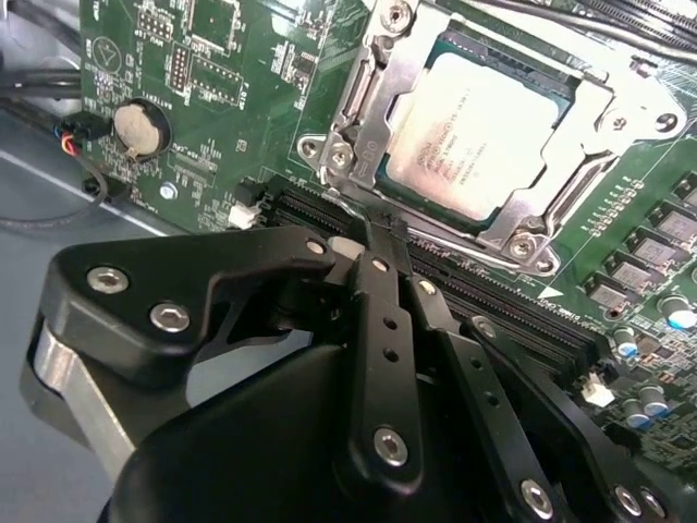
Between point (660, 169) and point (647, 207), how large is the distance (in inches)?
0.49

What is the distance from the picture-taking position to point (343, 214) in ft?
0.537

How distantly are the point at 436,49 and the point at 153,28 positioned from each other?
0.099 meters

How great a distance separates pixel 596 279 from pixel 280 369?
0.123m

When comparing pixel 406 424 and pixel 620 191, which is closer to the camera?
pixel 406 424

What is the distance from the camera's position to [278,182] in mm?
162

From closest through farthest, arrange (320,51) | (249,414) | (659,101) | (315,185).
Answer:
(249,414) → (659,101) → (320,51) → (315,185)

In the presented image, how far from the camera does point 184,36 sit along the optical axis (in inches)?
5.82

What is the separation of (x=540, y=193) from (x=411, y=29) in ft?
0.206

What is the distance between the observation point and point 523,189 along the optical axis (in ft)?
0.444

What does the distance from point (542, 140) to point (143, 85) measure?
0.143 meters

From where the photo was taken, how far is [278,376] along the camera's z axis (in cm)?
7.5

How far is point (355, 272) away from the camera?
11.2cm

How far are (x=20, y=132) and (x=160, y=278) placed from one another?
7.49 inches

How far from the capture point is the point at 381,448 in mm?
62

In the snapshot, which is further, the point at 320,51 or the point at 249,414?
the point at 320,51

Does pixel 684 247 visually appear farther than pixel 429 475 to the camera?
Yes

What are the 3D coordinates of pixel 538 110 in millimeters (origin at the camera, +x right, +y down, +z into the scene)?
(55, -42, 122)

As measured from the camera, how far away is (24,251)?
15.9cm

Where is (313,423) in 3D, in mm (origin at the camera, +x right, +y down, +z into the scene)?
(-5, 26, 69)

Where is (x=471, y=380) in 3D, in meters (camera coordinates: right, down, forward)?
(0.025, 0.024, 0.086)

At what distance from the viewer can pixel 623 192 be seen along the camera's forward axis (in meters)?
0.134

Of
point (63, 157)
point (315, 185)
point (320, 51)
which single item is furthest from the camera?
point (63, 157)
